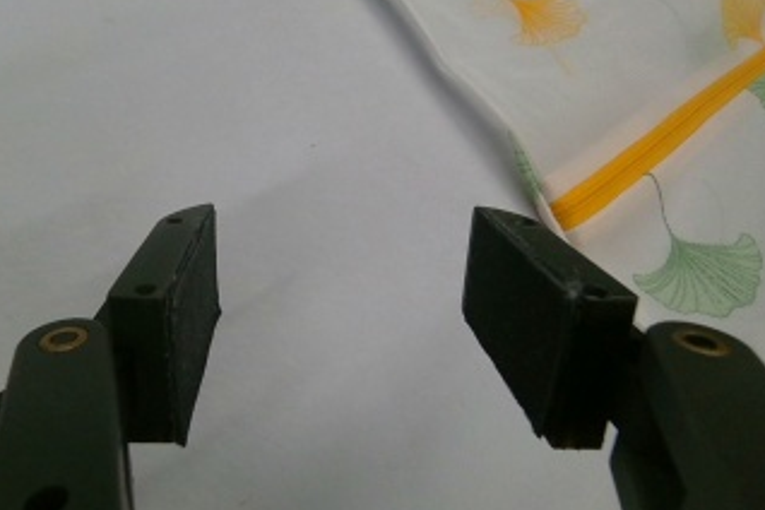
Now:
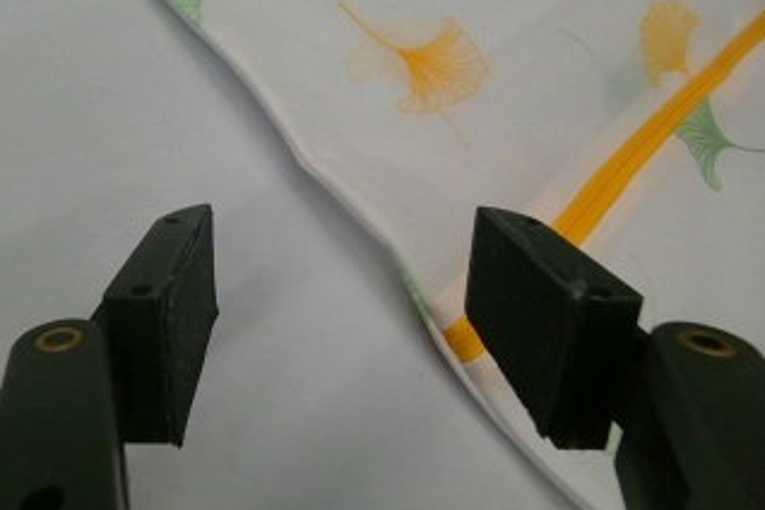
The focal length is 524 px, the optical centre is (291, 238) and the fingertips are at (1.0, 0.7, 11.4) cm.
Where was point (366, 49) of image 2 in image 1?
out of view
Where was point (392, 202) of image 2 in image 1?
[510, 104]
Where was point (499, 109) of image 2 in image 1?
[595, 50]
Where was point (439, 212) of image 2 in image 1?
[548, 117]
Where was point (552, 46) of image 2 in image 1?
[641, 7]
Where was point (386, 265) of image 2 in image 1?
[500, 152]
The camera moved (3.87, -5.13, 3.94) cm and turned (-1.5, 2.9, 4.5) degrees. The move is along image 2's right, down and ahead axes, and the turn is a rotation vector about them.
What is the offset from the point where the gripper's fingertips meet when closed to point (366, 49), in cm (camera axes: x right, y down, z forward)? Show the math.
In image 1: out of view, so can't triangulate
Depth ≈ 19.2 cm
Right of the camera = (x - centre x) · depth / focal length = (366 - 291) · 19.2 / 524 = 2.7 cm
Down from the camera = (y - centre y) · depth / focal length = (49 - 238) · 19.2 / 524 = -6.9 cm
Offset = (right, down, depth) - fingertips = (2.7, -6.9, 19.2) - (1.0, 0.7, 11.4) = (1.7, -7.6, 7.8) cm
Between the fingers? no
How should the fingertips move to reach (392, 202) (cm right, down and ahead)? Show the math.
In image 1: (510, 104)
Lens distortion: small
With the camera's turn undone = (510, 104) rotated by (1.5, -2.9, -4.5) degrees = (469, 76)
Disparity in y = 76 - 202 = -126 px
Pixels from centre = 76 - 238 = -162 px
Depth = (focal length · move down - pixels from centre · move ahead) / disparity = (524 · (-5.13) - (-162) · 3.94) / (-126) = (-2688.12 - (-638.28)) / (-126) = -2049.84 / (-126) = 16.3 cm
Right of the camera = (x - centre x) · depth / focal length = (392 - 291) · 16.3 / 524 = 3.1 cm
Down from the camera = (y - centre y) · depth / focal length = (202 - 238) · 16.3 / 524 = -1.1 cm
Offset = (right, down, depth) - fingertips = (3.1, -1.1, 16.3) - (1.0, 0.7, 11.4) = (2.1, -1.8, 4.9) cm
Between the fingers? no
